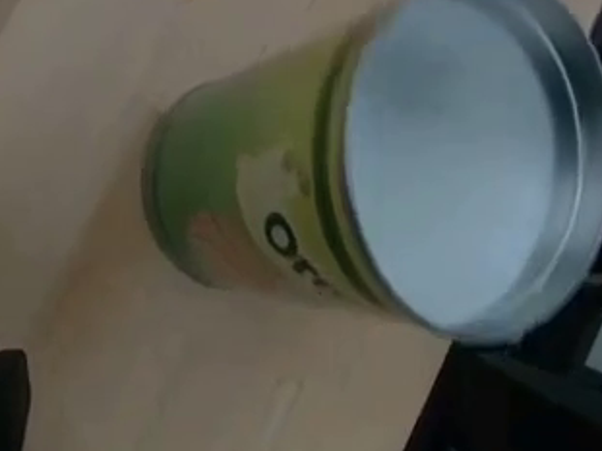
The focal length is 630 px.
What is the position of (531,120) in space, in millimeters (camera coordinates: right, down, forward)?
(45, -20, 134)

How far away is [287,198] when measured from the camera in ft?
0.407

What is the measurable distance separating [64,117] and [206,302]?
0.072 metres

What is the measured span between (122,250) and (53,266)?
22 mm

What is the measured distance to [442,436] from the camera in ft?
0.818

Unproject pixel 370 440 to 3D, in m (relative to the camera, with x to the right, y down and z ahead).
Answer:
(0.026, 0.082, 0.239)

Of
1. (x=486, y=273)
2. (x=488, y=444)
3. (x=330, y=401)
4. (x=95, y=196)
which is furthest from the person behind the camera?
(x=330, y=401)

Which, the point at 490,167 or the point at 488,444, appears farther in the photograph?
the point at 490,167

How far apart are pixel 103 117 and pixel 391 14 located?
0.101 meters

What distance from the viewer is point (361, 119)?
0.110 metres

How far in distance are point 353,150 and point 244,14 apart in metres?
0.115

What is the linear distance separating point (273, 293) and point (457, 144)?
5.8 centimetres

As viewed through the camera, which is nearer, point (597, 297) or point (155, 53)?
point (155, 53)

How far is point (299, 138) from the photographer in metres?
0.120

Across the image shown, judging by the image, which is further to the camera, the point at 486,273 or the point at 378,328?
the point at 378,328

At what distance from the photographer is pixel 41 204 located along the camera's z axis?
171 mm

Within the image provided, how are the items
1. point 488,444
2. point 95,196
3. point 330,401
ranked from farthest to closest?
point 330,401, point 95,196, point 488,444

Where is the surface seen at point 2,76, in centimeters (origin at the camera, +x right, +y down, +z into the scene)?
(-8.2, -4.1, 16.5)

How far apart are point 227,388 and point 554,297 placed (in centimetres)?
11.0

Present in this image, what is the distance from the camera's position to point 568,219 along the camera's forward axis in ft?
0.457

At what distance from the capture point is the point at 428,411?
0.826 feet

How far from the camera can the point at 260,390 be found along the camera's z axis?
212 millimetres

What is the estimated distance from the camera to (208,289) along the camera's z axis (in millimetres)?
201
